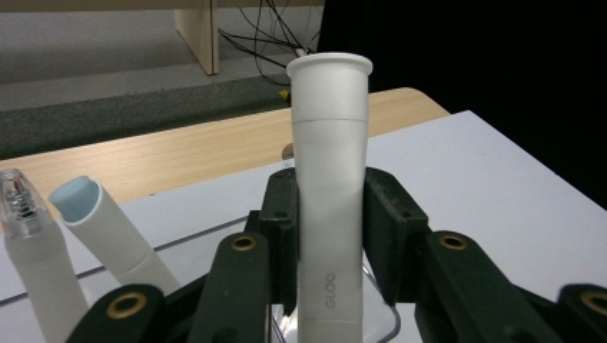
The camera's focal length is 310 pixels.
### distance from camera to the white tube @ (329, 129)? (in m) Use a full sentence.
The white tube @ (329, 129) lies at roughly 0.079 m from the camera.

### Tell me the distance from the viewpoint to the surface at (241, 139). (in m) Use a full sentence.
From the viewpoint of this photo, the surface at (241, 139) is 0.336 m away.

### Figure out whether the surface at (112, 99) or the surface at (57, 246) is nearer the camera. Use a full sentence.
Weighing the surface at (57, 246) against the surface at (112, 99) for camera distance, the nearer is the surface at (57, 246).

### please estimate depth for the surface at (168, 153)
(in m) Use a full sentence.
The distance from the camera to the surface at (168, 153) is 0.303 m.

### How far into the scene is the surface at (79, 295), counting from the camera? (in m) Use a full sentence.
The surface at (79, 295) lies at roughly 0.088 m from the camera.

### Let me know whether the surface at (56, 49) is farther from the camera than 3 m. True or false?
false

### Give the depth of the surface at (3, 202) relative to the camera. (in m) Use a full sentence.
The surface at (3, 202) appears at a camera distance of 0.073 m.

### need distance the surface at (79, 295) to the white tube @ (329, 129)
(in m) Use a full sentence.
The 3D distance between the surface at (79, 295) and the white tube @ (329, 129) comes to 0.085 m.

